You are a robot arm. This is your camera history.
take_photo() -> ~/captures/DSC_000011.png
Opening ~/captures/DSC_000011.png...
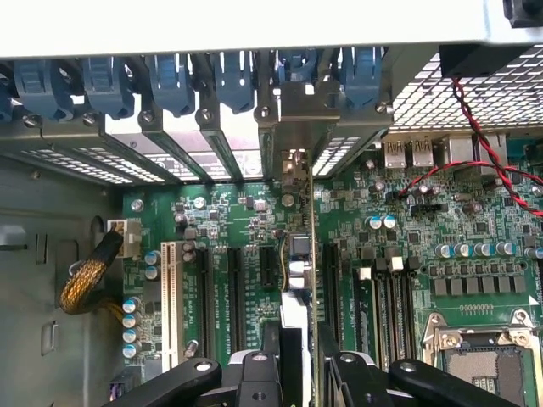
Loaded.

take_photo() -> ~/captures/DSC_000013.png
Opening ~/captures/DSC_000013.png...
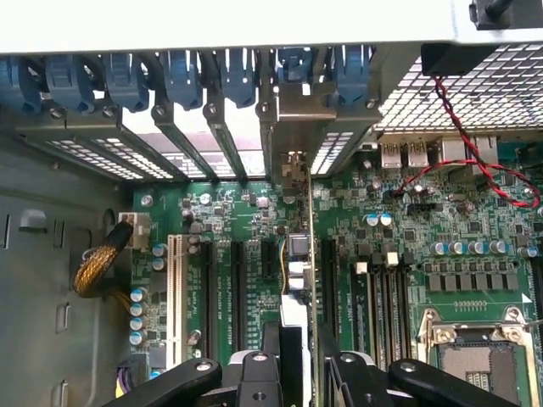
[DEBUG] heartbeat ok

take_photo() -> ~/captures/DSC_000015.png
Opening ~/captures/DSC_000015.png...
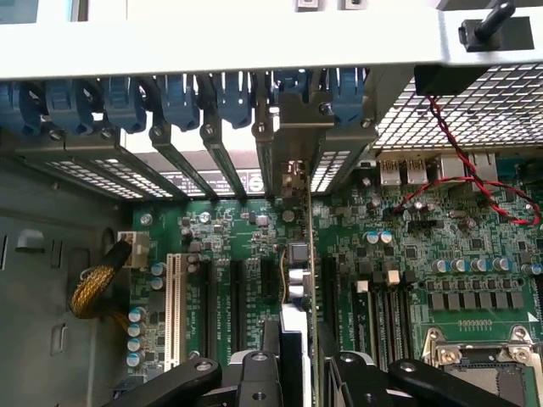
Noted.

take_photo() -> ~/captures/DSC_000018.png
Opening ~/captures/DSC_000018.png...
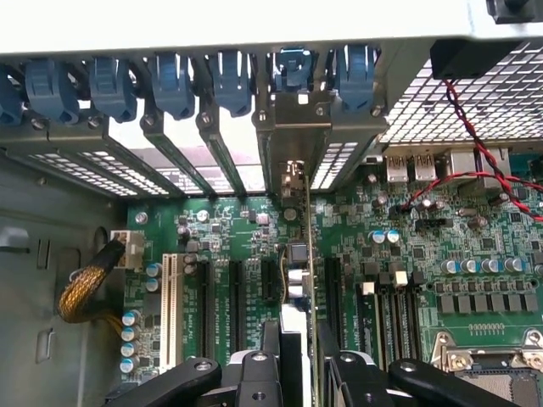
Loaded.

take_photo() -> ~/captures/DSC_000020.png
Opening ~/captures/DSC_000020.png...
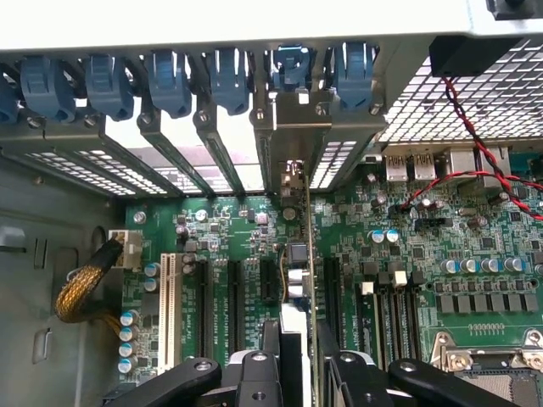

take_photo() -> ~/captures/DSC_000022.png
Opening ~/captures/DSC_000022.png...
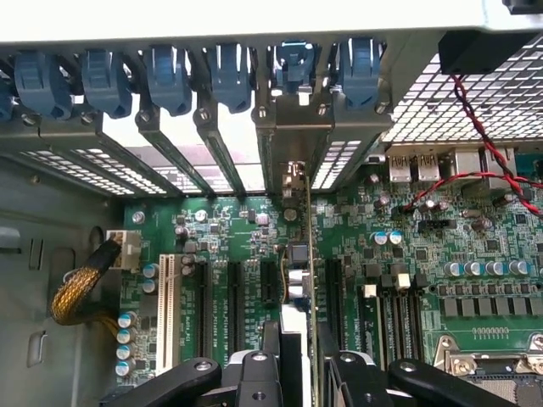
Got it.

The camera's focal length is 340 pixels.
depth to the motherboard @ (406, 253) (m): 0.213
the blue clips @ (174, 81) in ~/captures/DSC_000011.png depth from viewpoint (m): 0.102
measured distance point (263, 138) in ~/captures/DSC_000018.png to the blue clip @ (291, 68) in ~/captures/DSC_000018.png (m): 0.027
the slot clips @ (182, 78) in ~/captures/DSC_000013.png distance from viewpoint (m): 0.116
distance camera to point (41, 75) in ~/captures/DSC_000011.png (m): 0.100
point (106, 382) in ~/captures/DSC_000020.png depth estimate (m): 0.204
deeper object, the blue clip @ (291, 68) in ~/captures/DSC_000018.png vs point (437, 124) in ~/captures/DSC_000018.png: point (437, 124) in ~/captures/DSC_000018.png
